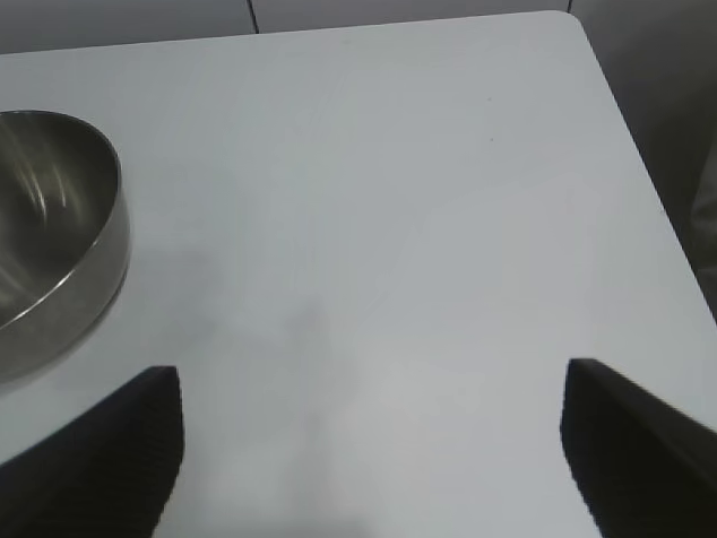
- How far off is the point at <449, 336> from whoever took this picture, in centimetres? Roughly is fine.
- Roughly 37 centimetres.
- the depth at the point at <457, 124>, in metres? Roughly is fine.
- Roughly 0.50 metres.
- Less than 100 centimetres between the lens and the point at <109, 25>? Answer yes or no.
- Yes.
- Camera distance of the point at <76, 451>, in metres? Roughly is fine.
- Roughly 0.09 metres.
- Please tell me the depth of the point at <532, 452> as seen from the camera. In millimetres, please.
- Roughly 319 millimetres.
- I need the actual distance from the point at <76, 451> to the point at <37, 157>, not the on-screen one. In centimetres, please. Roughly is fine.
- Roughly 41 centimetres.
